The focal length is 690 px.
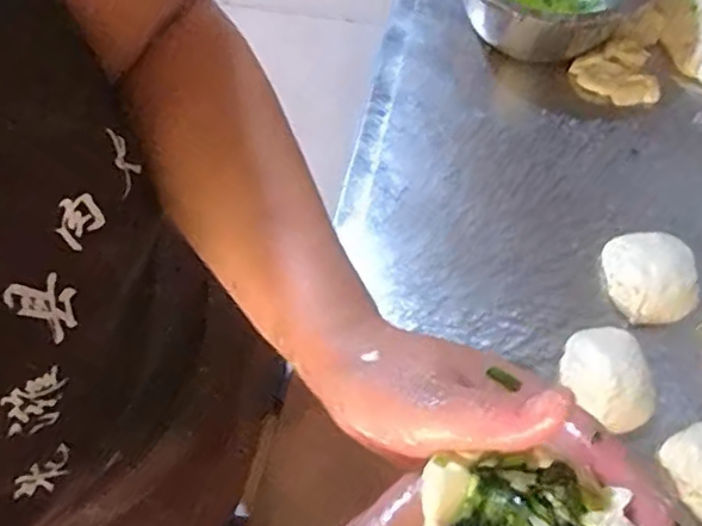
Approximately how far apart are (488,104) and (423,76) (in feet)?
0.225

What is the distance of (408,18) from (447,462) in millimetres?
571

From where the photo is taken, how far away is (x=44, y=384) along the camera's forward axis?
10.33 inches

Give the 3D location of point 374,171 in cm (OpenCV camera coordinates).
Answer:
(2.1, -8.3, 63.7)

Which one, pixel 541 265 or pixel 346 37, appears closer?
pixel 541 265

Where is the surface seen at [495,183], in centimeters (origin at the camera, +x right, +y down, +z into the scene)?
(13.3, -7.3, 65.3)

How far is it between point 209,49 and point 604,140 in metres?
0.454

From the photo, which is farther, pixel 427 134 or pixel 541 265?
pixel 427 134

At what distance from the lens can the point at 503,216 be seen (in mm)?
633

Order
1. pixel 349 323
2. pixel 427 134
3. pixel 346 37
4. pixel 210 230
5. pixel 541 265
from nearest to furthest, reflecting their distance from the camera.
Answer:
1. pixel 349 323
2. pixel 210 230
3. pixel 541 265
4. pixel 427 134
5. pixel 346 37

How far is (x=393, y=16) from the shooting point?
716 millimetres

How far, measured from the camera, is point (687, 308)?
1.787 feet

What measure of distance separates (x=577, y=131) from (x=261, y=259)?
46.9 cm

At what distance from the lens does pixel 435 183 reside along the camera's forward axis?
642 millimetres

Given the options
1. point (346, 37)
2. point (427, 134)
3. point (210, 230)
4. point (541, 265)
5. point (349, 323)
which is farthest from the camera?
point (346, 37)

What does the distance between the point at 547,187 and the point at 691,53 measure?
0.633 feet

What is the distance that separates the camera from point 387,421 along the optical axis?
0.251 m

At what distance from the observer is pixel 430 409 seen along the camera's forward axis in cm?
23.6

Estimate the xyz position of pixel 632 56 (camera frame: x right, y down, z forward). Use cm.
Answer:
(26.4, -19.3, 68.0)

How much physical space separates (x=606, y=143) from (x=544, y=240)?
0.426ft

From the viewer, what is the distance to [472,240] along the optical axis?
0.615 m

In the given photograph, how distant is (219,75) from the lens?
1.127ft

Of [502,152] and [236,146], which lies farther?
[502,152]
